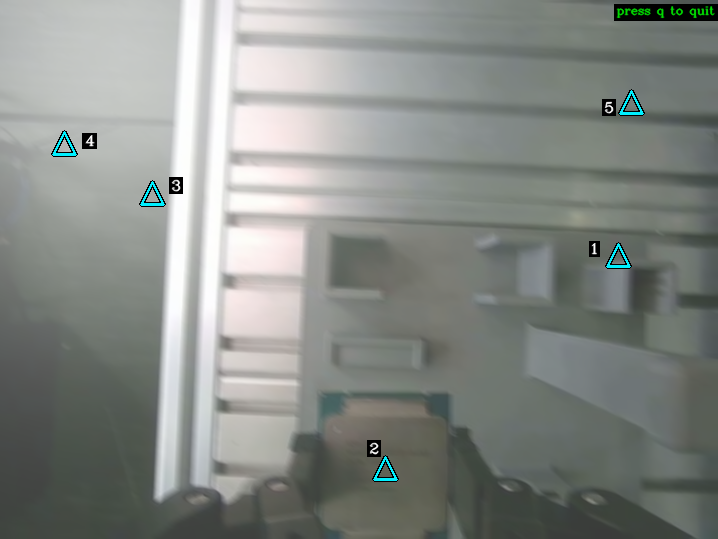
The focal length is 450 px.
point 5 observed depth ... 0.289 metres.
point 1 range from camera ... 0.280 metres.
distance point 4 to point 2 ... 1.223 metres.
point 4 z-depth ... 1.063 metres.
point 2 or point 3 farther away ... Point 3.
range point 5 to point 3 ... 1.115 metres.
